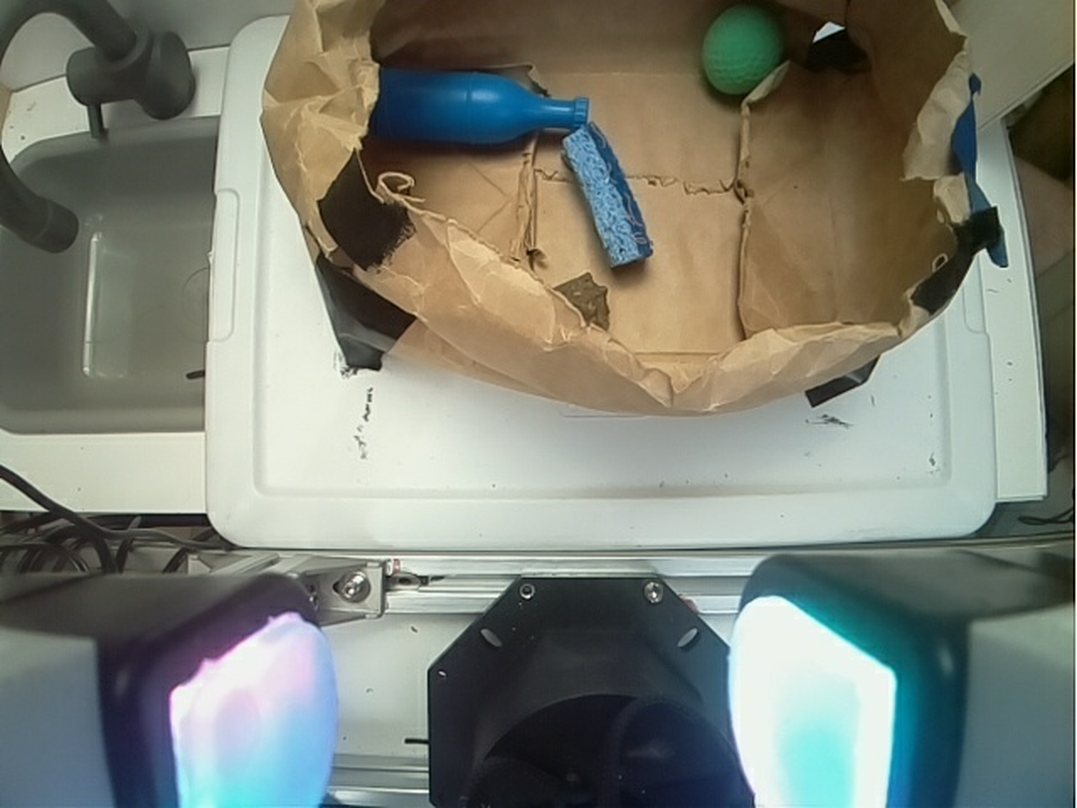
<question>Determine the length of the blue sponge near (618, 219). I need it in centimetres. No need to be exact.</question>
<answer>Best guess, 7 cm.</answer>
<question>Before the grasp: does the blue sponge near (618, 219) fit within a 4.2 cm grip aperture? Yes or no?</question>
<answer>Yes.</answer>
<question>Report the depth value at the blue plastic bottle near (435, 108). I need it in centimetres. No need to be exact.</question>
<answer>It's about 26 cm away.</answer>
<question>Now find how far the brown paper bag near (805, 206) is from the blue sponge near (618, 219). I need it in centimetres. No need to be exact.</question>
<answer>roughly 10 cm</answer>
